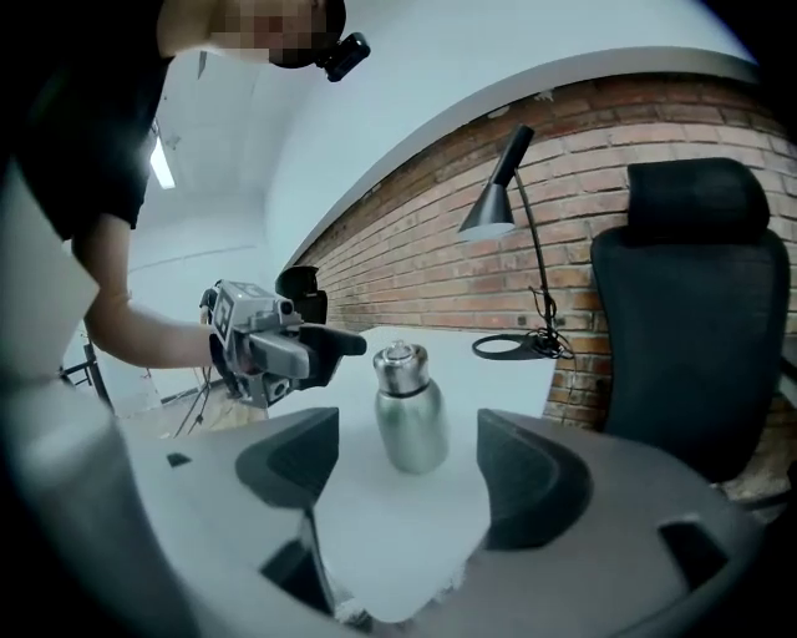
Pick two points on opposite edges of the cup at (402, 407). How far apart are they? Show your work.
Physical size ≈ 6.1 cm
Opposite edges: (376, 411), (442, 403)
Size in the image = √((442 - 376)² + (411 - 403)²) = 66 px
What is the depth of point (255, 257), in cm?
273.8
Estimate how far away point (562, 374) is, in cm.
45.3
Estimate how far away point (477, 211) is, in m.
0.373
